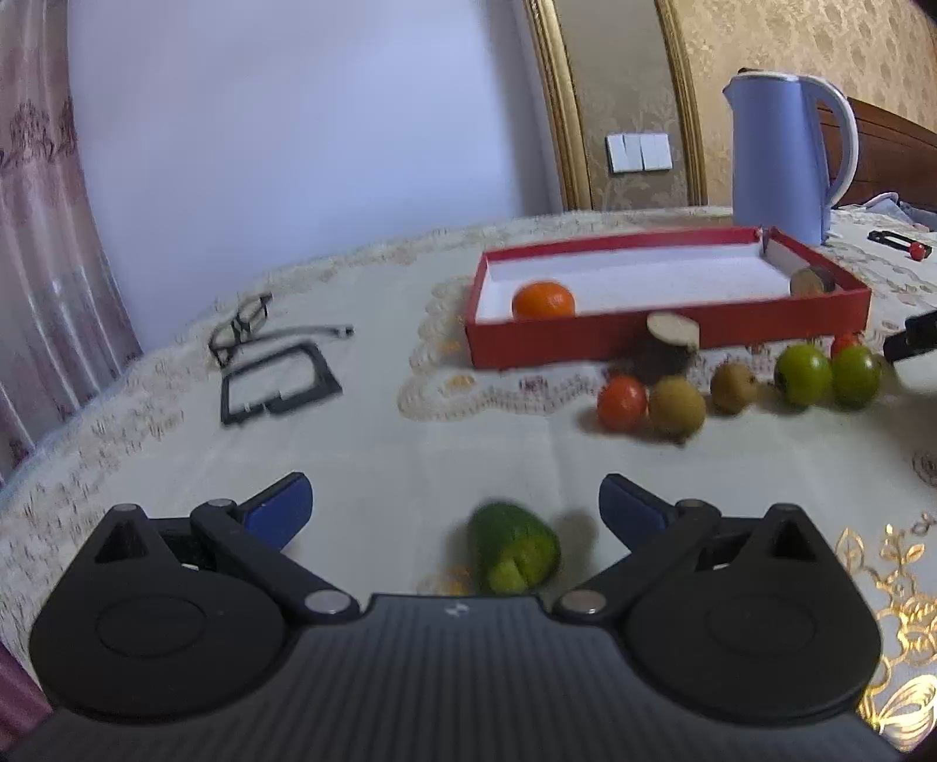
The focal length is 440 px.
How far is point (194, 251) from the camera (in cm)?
93.8
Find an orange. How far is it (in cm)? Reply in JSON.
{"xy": [538, 300], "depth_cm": 29.1}
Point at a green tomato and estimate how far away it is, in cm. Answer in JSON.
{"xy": [802, 371], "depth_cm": 17.1}
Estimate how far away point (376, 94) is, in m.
0.849
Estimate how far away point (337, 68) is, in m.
0.810
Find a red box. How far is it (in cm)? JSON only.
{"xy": [697, 268], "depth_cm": 36.9}
